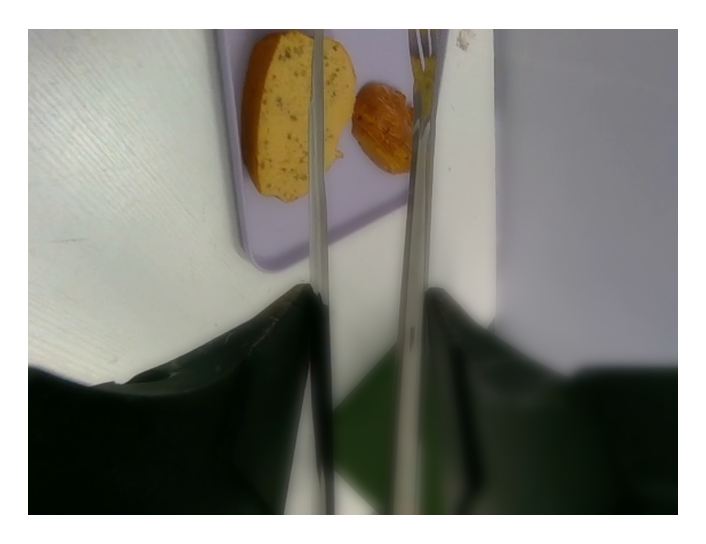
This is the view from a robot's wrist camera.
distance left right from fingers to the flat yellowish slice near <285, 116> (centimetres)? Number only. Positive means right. -5.8
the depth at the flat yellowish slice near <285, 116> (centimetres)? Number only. 28.1
